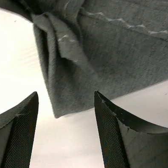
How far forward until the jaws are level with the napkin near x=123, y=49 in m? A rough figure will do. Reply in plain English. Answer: About 0.07 m.
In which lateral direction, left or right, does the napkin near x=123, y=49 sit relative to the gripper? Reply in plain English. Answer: Looks like right.
